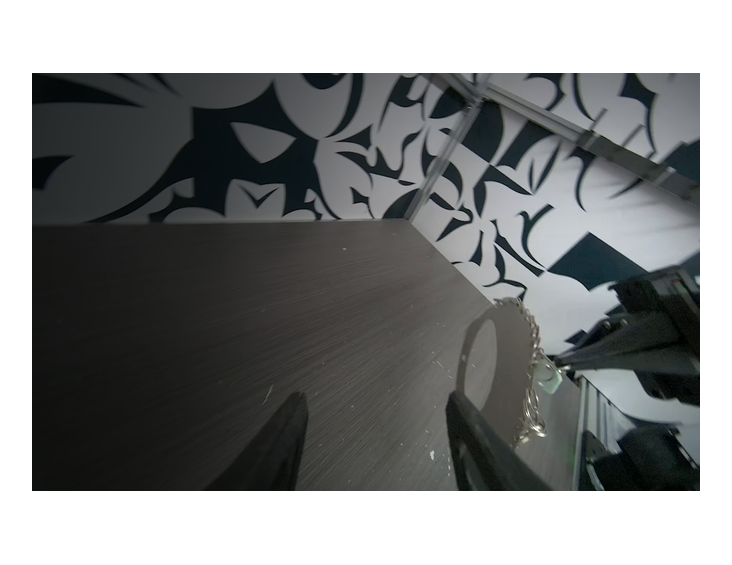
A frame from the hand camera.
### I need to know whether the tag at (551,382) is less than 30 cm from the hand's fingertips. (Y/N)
Y.

